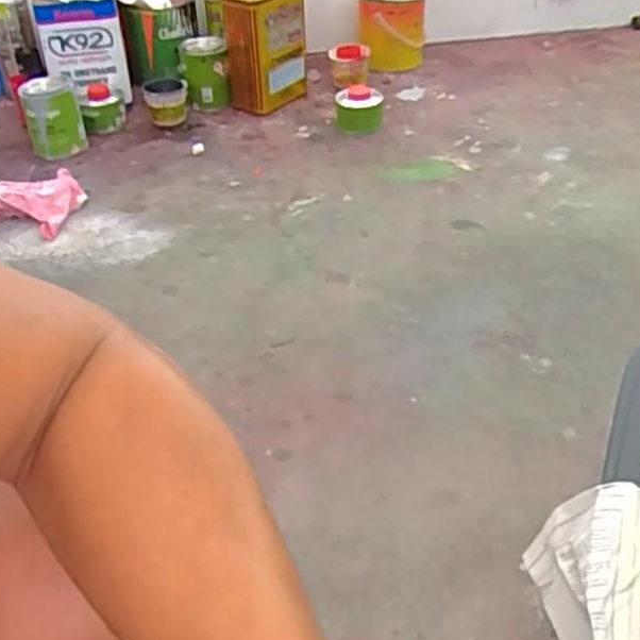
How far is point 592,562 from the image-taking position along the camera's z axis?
0.584m

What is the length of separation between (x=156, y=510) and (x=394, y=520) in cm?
59.7

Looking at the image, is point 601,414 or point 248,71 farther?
point 248,71

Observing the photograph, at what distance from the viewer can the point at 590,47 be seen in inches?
72.35

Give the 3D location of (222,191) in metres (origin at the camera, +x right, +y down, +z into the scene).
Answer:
(-0.177, -0.234, 1.403)

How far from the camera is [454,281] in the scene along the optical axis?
116.0cm

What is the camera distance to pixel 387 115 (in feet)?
5.150

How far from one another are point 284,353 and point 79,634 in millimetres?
710

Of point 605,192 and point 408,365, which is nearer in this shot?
point 408,365

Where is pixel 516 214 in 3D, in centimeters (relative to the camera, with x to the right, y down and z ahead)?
(32.7, -17.7, 129.5)

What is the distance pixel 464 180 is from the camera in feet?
4.569

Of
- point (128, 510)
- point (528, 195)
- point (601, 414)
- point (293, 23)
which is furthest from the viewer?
point (293, 23)

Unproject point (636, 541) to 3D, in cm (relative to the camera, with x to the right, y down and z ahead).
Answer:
(23.2, 16.2, 57.8)

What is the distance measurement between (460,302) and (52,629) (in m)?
0.844

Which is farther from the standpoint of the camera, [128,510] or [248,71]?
[248,71]

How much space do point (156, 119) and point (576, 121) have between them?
854mm

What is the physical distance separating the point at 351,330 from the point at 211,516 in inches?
31.95

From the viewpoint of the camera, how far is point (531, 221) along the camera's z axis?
1.277 meters

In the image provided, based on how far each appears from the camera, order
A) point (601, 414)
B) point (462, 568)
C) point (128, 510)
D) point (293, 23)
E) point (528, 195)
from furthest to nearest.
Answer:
point (293, 23), point (528, 195), point (601, 414), point (462, 568), point (128, 510)

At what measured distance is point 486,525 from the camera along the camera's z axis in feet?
2.721

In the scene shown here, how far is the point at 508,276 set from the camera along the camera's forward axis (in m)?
1.153

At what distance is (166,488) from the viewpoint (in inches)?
11.07

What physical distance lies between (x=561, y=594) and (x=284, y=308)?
1.922ft
